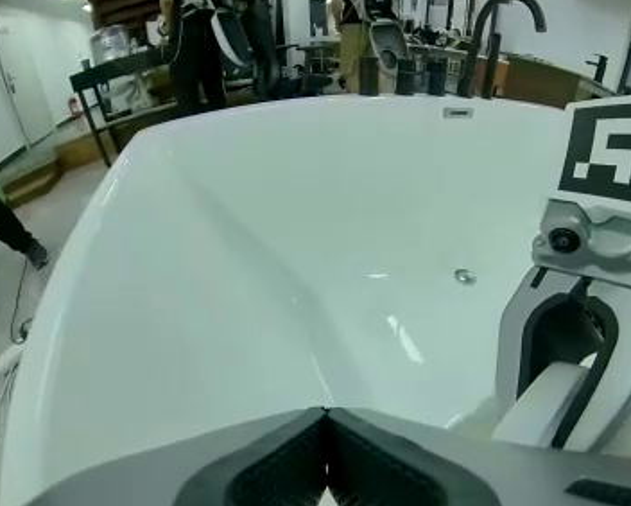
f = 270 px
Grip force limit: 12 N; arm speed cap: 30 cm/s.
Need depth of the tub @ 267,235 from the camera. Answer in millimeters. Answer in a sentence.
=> From where the picture was taken, the tub @ 267,235 is about 588 millimetres away.
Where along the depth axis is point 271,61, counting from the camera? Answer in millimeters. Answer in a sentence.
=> Point 271,61 has a depth from the camera of 1716 millimetres.
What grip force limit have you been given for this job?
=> 12 N
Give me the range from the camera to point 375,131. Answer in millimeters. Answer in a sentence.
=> The range from the camera to point 375,131 is 574 millimetres.
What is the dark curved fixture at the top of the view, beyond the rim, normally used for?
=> Running water
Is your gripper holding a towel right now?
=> No, there is no towel in the gripper.
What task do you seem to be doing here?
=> I seem to be working over a white bathtub, perhaps to clean it, though the exact task isn't clear.
